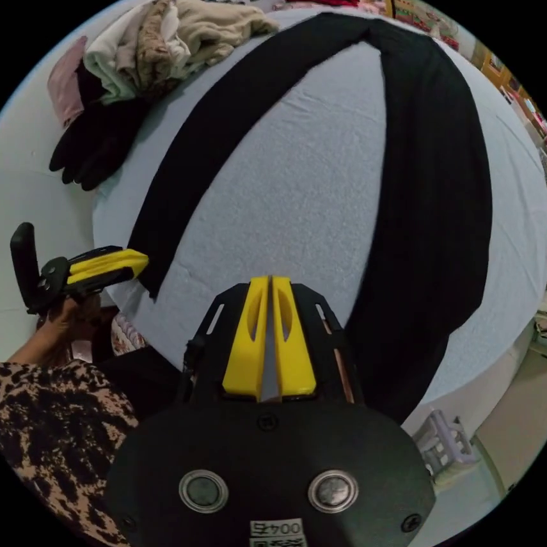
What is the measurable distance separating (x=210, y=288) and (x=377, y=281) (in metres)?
0.265

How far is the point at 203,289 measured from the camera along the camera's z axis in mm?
307

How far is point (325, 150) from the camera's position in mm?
244

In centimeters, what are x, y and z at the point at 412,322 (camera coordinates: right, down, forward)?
(19.9, 6.5, 20.6)

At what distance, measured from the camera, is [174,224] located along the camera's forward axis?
12.84 inches

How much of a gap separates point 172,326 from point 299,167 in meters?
0.385

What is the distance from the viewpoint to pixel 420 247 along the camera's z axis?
0.672 ft

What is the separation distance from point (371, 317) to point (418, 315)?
73 mm

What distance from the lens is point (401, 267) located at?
0.702 ft

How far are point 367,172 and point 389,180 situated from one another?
3.5 cm

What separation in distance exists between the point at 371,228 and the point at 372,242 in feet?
0.065

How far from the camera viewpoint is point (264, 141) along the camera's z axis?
10.75 inches

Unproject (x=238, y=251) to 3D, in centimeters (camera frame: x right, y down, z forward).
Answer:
(-5.6, -3.5, 28.5)

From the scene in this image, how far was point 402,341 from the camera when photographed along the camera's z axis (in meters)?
0.208

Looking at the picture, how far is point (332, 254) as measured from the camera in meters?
0.243

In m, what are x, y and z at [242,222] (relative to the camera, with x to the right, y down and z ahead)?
(-0.050, -0.082, 0.283)

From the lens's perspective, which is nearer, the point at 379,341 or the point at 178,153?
the point at 379,341

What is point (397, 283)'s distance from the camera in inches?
8.47

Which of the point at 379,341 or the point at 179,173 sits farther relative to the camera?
the point at 179,173

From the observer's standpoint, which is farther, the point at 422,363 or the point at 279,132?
the point at 279,132

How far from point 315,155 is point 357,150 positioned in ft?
0.220
